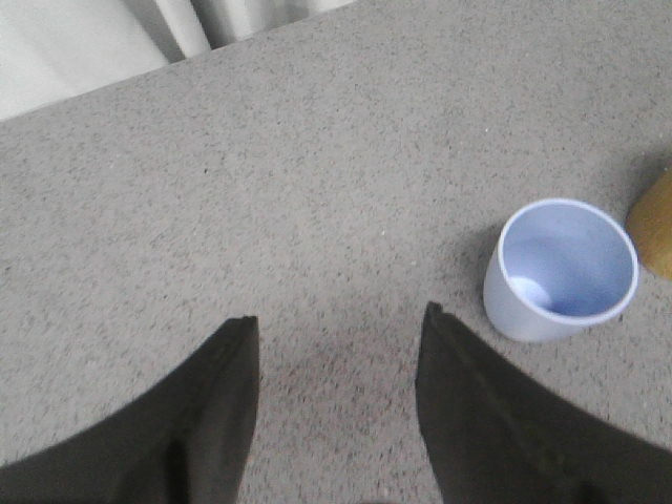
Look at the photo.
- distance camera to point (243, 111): 49cm
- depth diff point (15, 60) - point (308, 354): 6cm
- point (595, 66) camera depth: 49cm
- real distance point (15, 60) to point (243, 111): 20cm
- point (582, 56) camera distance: 49cm
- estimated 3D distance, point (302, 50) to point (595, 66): 28cm
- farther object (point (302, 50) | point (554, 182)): Point (302, 50)
